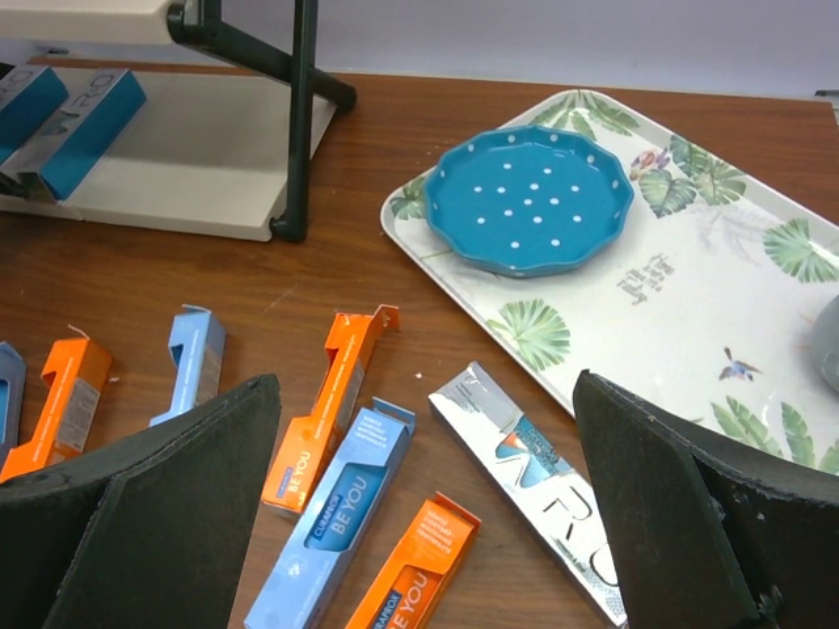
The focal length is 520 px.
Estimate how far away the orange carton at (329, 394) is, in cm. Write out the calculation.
Real size: about 15.8 cm
Edges: (274, 506), (369, 316)
Size in pixels = sqrt((369 - 274)^2 + (506 - 316)^2) = 212 px
Distance = focal length * real size / size in pixels = 520 * 15.8 / 212 = 38.8 cm
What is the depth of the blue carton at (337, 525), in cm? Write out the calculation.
Real size: about 4.2 cm
Edges: (307, 509), (360, 537)
Size in pixels = sqrt((360 - 307)^2 + (537 - 509)^2) = 60 px
Distance = focal length * real size / size in pixels = 520 * 4.2 / 60 = 36.4 cm
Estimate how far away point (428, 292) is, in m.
0.477
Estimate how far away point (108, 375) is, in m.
0.461
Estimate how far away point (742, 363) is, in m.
0.405
